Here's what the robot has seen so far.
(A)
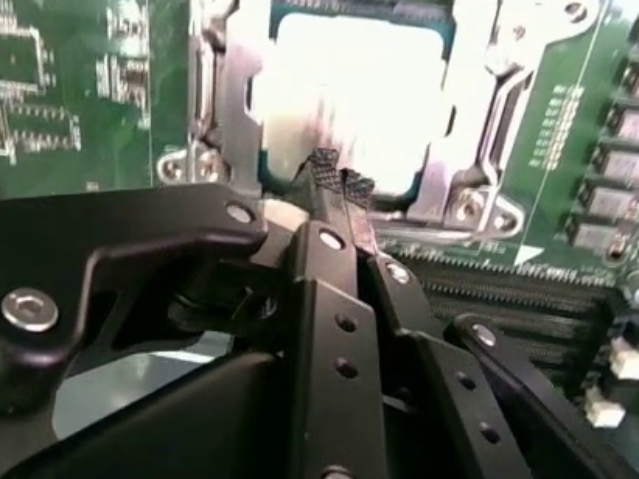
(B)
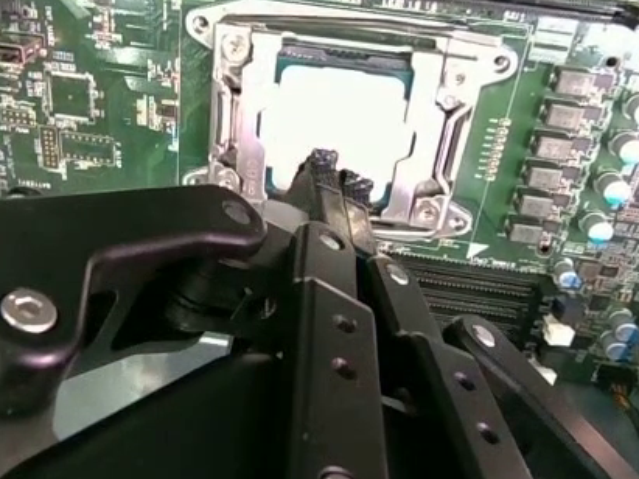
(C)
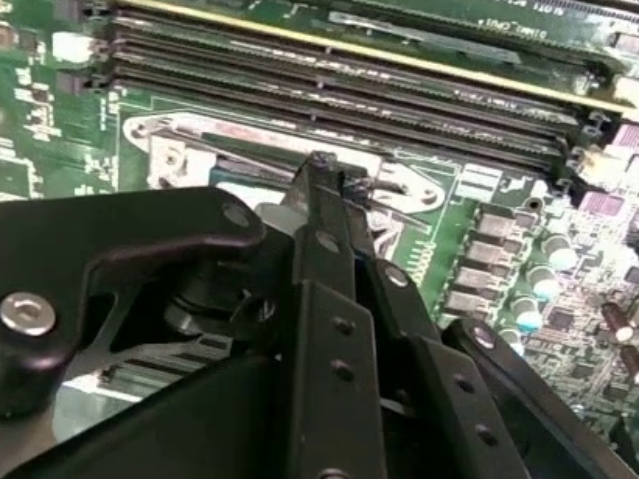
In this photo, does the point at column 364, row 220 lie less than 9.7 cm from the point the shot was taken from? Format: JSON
{"estimate": false}
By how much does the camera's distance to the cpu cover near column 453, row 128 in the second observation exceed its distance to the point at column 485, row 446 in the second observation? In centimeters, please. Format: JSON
{"estimate_cm": 11.9}
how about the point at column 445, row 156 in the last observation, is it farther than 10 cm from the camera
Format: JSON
{"estimate": true}
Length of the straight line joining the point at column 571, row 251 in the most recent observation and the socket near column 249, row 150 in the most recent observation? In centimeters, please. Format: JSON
{"estimate_cm": 10.3}
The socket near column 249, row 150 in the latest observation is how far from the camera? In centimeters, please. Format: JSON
{"estimate_cm": 19.1}
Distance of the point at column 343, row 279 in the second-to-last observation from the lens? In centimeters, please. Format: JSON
{"estimate_cm": 10.8}
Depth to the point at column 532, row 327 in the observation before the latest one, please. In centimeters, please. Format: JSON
{"estimate_cm": 22.9}
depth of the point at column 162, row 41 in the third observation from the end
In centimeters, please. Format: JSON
{"estimate_cm": 15.5}
